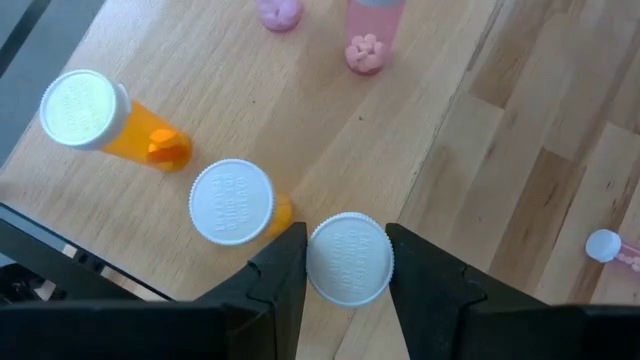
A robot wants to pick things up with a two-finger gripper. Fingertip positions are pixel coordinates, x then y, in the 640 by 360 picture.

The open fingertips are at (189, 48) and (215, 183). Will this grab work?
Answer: No

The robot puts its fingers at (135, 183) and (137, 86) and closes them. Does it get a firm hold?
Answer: Yes

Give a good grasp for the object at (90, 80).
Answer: [[106, 186], [161, 82]]

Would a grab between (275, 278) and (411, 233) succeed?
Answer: No

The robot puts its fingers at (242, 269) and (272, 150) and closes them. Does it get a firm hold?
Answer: Yes

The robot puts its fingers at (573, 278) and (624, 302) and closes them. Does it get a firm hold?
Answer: No

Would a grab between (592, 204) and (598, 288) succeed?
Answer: Yes

